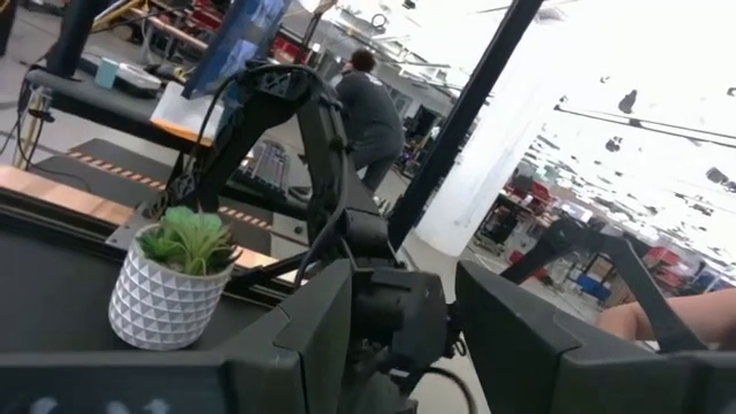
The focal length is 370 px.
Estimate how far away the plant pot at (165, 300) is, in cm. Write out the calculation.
True size ≈ 12.4 cm
Edges: (120, 273), (210, 317)
Size in the image = √((210 − 120)² + (317 − 273)²) = 100 px
Distance = focal length × true size ÷ size in the image = 370 × 12.4 ÷ 100 = 45.9 cm
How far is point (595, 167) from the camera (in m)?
4.368
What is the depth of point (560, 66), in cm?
361.5
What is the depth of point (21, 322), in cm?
42.8
